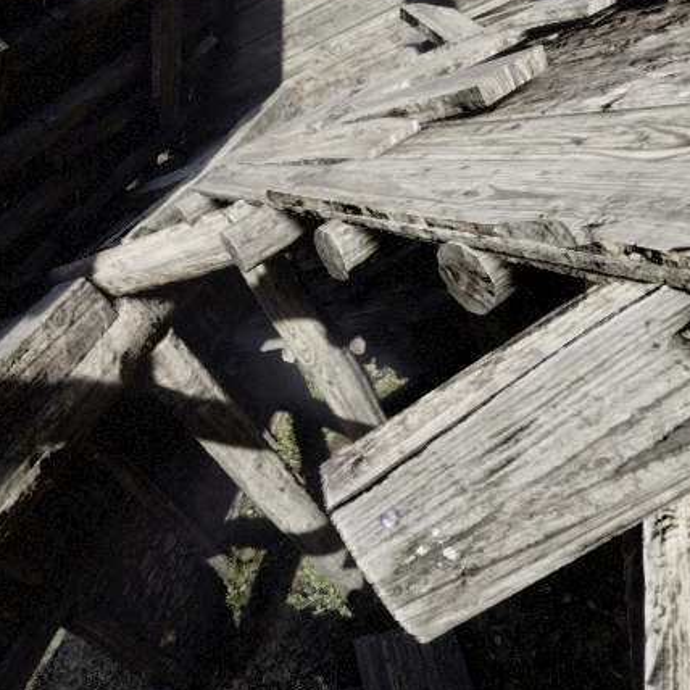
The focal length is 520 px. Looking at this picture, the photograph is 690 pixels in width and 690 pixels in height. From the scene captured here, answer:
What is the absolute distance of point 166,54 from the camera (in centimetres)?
564

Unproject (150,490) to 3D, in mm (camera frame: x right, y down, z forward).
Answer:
(-2811, 2138, 7373)

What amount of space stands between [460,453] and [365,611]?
7.20 m

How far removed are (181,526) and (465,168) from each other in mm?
7507

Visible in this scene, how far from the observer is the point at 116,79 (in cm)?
527

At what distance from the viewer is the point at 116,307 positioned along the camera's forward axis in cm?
450

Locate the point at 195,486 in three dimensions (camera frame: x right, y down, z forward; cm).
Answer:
(-242, 232, 827)

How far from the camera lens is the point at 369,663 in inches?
257

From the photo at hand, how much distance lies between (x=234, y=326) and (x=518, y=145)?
8.32 metres

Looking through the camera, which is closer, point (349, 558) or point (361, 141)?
point (361, 141)

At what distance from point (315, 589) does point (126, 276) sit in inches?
222

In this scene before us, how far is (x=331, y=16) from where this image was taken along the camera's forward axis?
696 cm

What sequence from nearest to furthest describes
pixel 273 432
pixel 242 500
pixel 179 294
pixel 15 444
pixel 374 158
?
pixel 374 158, pixel 15 444, pixel 179 294, pixel 242 500, pixel 273 432

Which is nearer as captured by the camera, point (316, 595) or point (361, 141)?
point (361, 141)

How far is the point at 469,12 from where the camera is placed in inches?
255

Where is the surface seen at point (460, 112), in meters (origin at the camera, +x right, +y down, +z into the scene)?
(0.51, -1.01, 2.36)

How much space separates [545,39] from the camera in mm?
3085

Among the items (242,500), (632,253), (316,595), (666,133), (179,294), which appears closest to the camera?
(632,253)

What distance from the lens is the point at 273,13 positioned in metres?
7.14

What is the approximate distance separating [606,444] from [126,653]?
25.9 ft

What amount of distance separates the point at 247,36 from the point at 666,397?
8.00 m

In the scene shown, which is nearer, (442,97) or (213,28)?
(442,97)

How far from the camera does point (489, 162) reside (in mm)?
1738
